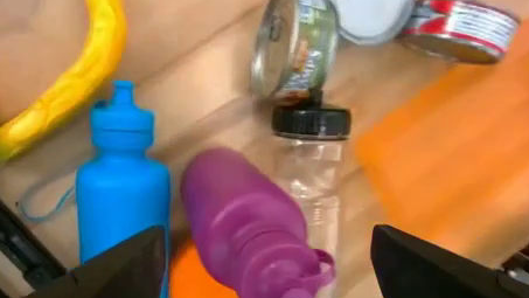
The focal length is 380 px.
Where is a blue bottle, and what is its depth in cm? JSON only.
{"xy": [123, 181], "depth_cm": 27.8}
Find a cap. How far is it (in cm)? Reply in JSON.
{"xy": [307, 122], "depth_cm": 30.1}
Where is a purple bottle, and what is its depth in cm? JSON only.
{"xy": [248, 223], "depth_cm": 22.2}
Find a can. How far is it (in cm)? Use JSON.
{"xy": [297, 34], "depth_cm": 25.9}
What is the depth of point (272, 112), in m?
0.326
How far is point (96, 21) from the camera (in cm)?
27.2
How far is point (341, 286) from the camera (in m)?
0.426
